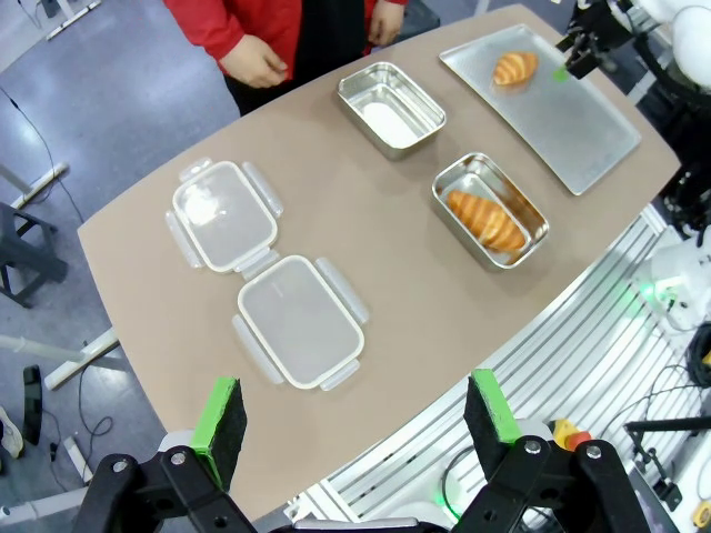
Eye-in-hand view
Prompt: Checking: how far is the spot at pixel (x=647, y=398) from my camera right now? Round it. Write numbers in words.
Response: Seventy centimetres

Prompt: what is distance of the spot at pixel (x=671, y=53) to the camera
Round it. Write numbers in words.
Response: One hundred twelve centimetres

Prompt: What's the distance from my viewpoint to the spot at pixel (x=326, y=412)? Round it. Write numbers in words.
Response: Fifty-six centimetres

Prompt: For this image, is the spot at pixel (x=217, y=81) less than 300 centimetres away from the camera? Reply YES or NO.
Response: YES

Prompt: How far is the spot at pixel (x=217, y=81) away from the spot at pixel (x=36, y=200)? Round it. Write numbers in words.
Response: One hundred sixteen centimetres

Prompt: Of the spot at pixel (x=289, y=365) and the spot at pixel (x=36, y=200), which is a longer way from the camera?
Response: The spot at pixel (x=36, y=200)

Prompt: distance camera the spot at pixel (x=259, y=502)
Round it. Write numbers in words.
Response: Fifty-one centimetres

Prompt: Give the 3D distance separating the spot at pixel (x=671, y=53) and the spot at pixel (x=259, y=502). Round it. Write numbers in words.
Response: Two hundred two centimetres

